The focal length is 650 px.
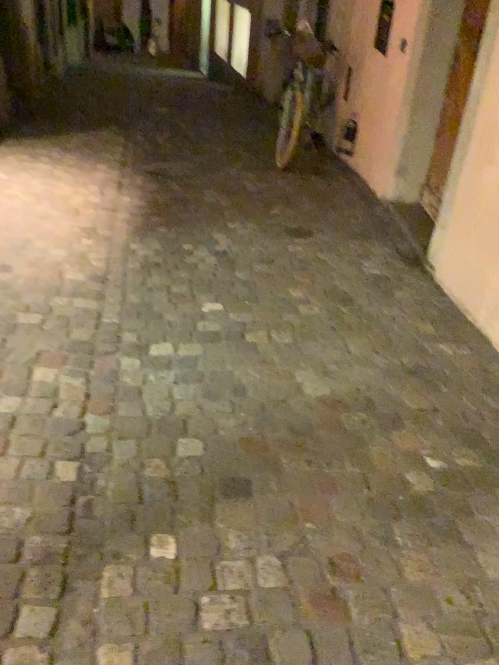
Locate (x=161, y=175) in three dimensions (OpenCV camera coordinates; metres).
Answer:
(-0.63, -1.12, 4.66)

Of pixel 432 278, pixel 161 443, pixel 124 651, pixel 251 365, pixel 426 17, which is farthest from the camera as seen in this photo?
pixel 426 17

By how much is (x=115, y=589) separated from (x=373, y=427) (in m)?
1.01

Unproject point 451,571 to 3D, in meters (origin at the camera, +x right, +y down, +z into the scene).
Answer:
(0.50, 0.59, 1.64)

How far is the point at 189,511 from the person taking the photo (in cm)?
178

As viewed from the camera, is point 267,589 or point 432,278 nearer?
point 267,589

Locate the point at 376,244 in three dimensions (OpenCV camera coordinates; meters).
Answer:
(0.77, -0.53, 3.96)

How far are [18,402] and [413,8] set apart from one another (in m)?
3.41

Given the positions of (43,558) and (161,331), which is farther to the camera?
(161,331)

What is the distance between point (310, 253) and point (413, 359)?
4.19ft

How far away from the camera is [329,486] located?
6.20 ft

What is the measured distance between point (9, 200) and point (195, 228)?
1.18 m

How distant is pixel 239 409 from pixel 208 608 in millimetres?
830

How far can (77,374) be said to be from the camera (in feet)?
7.77

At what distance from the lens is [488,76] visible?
9.26 ft

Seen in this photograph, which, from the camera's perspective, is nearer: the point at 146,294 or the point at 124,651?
the point at 124,651

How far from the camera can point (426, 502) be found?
1854 millimetres

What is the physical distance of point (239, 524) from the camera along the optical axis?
68.5 inches

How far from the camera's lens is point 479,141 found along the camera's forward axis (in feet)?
9.67

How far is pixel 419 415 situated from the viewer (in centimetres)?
225

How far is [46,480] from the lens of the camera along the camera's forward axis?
1839 millimetres

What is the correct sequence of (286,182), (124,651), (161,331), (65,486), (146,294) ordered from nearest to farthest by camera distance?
(124,651)
(65,486)
(161,331)
(146,294)
(286,182)

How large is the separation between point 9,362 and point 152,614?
1.24 m
